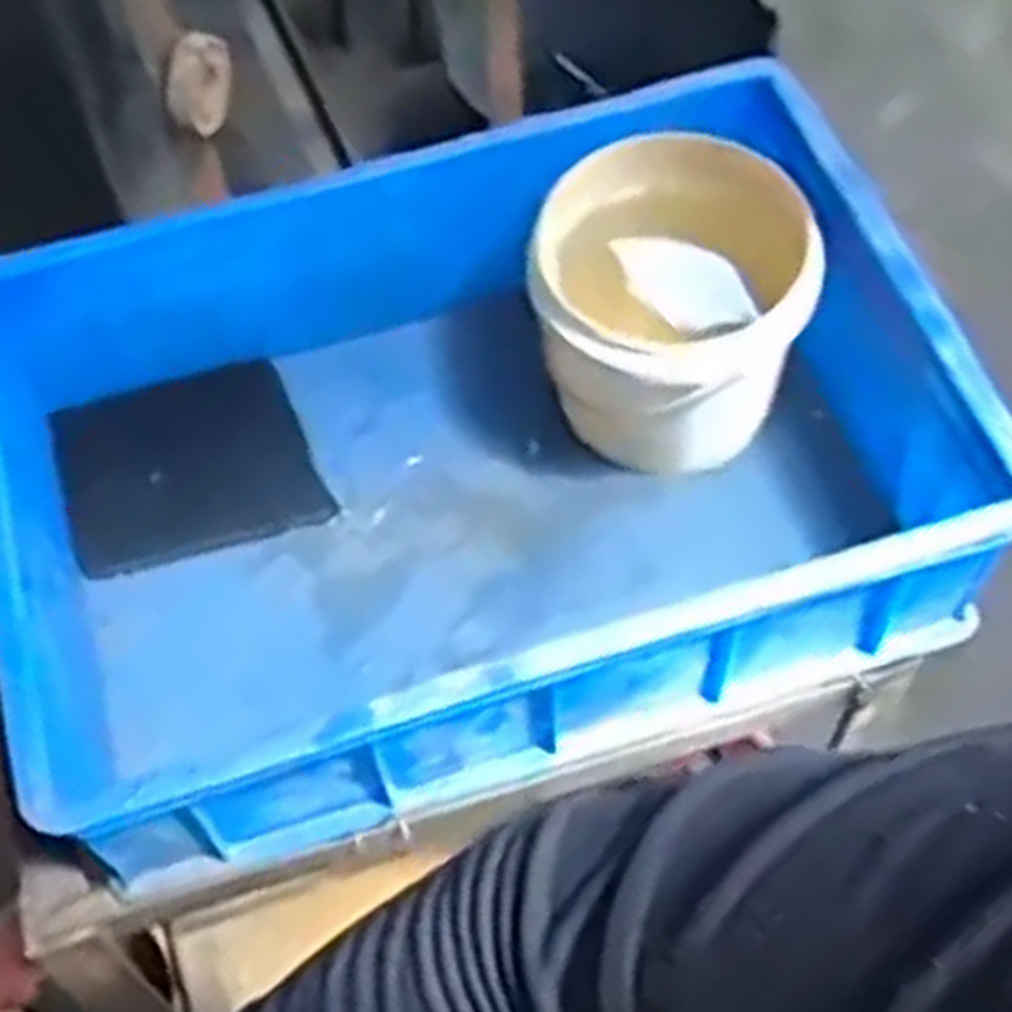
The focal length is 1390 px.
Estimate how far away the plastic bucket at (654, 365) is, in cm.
82.5
